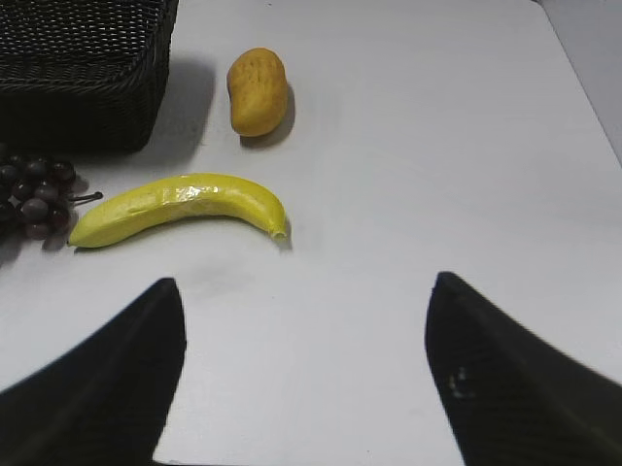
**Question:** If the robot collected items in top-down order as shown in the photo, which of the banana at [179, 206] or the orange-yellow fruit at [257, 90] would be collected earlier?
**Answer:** The orange-yellow fruit

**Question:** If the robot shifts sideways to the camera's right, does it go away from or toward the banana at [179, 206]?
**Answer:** Away from

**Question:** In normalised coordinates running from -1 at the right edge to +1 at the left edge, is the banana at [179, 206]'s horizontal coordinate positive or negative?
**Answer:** Positive

